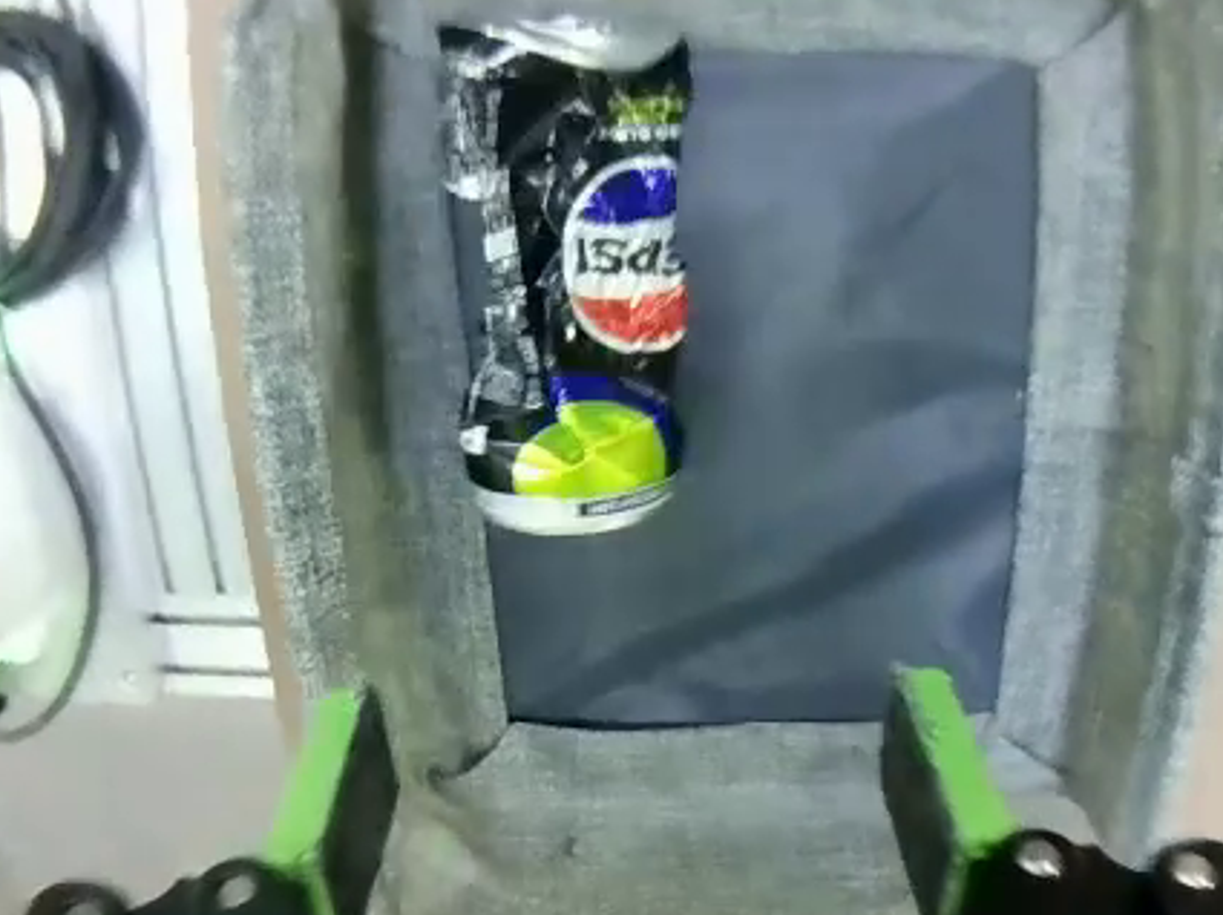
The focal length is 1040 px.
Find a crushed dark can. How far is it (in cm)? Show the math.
Position in the image: (559, 107)
Edges: (564, 20), (575, 533)
Span in the image = sqrt((575 - 564)^2 + (533 - 20)^2) = 513 px
True span: about 13.6 cm
Depth = focal length * true span / span in the image = 1040 * 13.6 / 513 = 27.6 cm
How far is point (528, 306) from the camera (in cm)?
26.0
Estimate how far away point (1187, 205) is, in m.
0.23
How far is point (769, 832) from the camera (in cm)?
32.4
